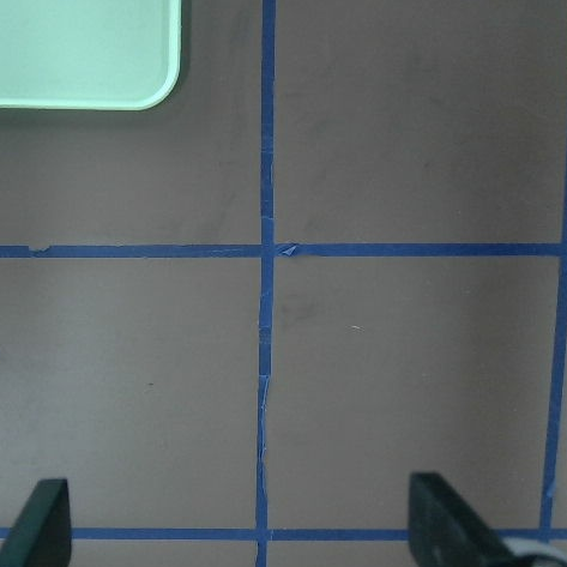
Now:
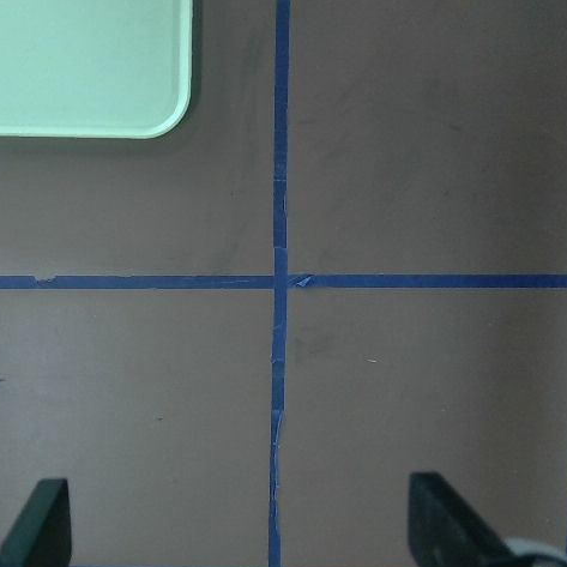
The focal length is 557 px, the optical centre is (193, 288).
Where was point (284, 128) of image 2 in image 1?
[271, 101]
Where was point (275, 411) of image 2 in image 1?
[262, 376]
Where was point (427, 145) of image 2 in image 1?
[408, 118]
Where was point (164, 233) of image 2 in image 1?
[155, 203]
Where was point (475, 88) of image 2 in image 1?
[455, 62]
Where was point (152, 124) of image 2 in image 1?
[143, 96]
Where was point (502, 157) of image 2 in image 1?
[481, 130]
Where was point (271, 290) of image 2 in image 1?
[258, 259]
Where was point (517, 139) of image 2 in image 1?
[495, 112]
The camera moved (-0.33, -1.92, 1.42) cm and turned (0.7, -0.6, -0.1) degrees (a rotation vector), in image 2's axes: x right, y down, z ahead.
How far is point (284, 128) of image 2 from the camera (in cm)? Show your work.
Match in image 1: (271, 101)
Lens distortion: small
With the camera's turn undone = (271, 101) rotated by (-0.7, 0.6, 0.1) degrees = (277, 108)
Disparity in y = 108 - 128 = -20 px
Pixels from centre = 108 - 288 = -180 px
Depth = (focal length * move down - pixels from centre * move ahead) / disparity = (557 * (-1.92) - (-180) * 1.42) / (-20) = (-1069.44 - (-255.6)) / (-20) = -813.84 / (-20) = 40.7 cm
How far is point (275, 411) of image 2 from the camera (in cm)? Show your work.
Match in image 1: (262, 376)
Lens distortion: small
With the camera's turn undone = (262, 376) rotated by (-0.7, 0.6, 0.1) degrees = (268, 383)
Disparity in y = 383 - 411 = -28 px
Pixels from centre = 383 - 288 = 95 px
Depth = (focal length * move down - pixels from centre * move ahead) / disparity = (557 * (-1.92) - 95 * 1.42) / (-28) = (-1069.44 - 134.9) / (-28) = -1204.34 / (-28) = 43.0 cm
